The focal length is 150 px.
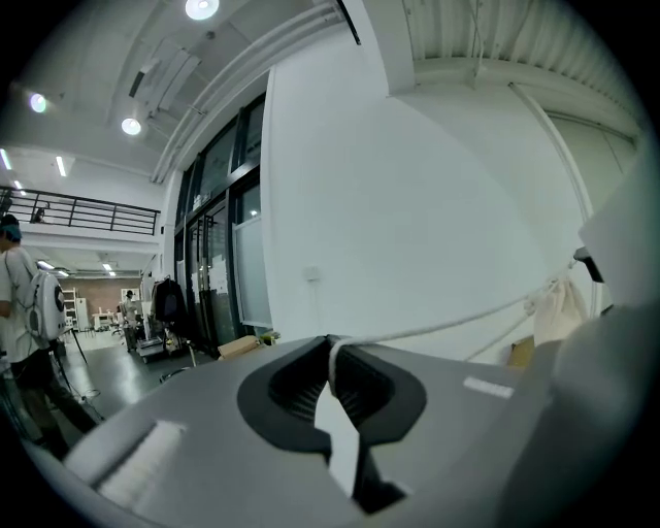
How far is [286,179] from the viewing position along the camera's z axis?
1.111 m

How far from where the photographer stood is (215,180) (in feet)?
8.256

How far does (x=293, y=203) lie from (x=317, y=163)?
1.104 feet

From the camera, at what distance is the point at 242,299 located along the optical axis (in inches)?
70.72

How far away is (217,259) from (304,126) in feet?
6.901

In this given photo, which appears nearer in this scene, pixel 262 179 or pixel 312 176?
pixel 312 176

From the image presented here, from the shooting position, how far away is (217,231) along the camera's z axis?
2120mm

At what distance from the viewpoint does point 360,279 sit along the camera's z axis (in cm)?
84.9

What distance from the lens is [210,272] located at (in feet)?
7.070

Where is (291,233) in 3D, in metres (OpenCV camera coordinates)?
(-0.245, -0.187, 1.061)

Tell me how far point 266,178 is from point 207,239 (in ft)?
6.116

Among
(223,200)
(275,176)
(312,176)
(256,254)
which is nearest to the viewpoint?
(312,176)

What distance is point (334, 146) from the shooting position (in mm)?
947

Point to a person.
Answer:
[20,299]

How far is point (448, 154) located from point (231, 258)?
2341mm

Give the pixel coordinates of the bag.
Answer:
(563, 309)

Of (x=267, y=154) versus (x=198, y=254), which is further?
(x=198, y=254)

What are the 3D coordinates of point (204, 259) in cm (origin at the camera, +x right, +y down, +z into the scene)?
(-202.0, -1.5, 220.0)

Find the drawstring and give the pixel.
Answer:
[455, 323]

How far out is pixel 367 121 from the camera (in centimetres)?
84.8
